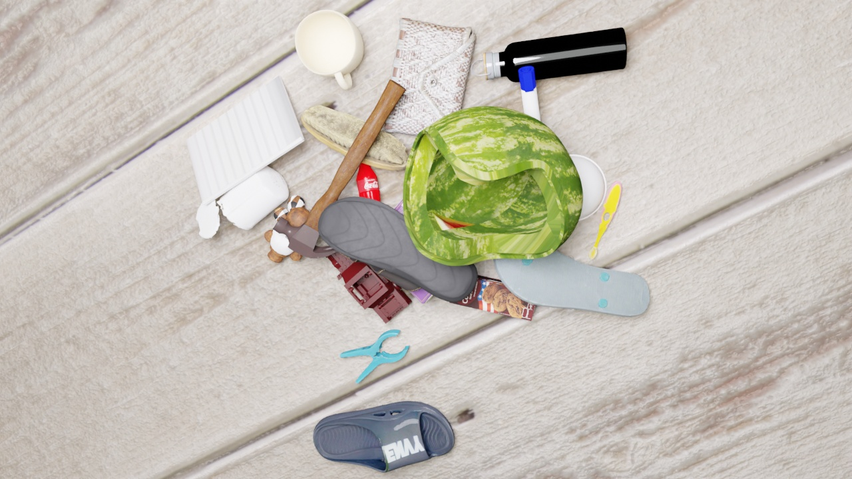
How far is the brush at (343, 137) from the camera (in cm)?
100.8
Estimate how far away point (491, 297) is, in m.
1.023
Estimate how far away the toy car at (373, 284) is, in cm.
105.3
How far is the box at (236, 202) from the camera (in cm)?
105.2
